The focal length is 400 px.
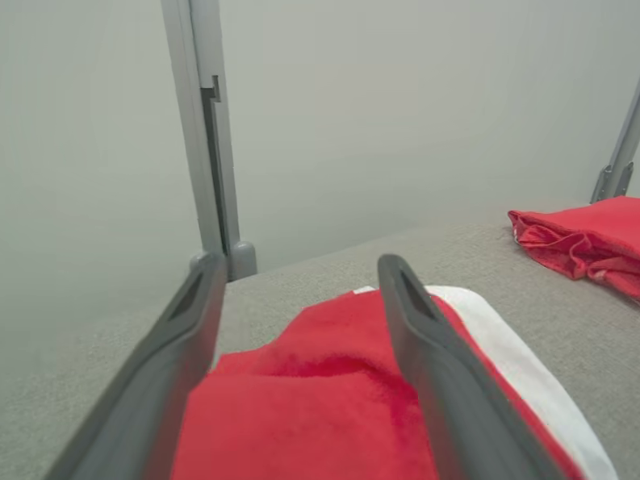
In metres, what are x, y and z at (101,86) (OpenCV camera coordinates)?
(-0.259, -0.182, 0.460)

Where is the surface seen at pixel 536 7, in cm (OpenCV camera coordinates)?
(38.3, -41.3, 69.1)

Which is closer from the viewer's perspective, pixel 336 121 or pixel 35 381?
pixel 35 381

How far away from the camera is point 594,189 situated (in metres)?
1.035

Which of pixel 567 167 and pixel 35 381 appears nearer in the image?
pixel 35 381

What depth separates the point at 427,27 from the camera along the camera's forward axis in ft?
2.033

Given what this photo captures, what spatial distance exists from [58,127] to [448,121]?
611 mm

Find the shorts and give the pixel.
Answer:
(299, 436)

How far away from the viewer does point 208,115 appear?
53.7cm

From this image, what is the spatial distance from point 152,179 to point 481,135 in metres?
0.608

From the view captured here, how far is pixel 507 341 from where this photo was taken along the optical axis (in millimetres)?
156

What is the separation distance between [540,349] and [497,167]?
2.162 ft

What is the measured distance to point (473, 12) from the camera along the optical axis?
0.643m

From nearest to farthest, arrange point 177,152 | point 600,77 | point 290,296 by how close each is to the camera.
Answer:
point 290,296, point 177,152, point 600,77

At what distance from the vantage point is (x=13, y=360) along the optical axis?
27.4 cm

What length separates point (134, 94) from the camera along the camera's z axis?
18.88 inches

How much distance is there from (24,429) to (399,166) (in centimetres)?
63.8

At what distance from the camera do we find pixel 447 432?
6.6 cm
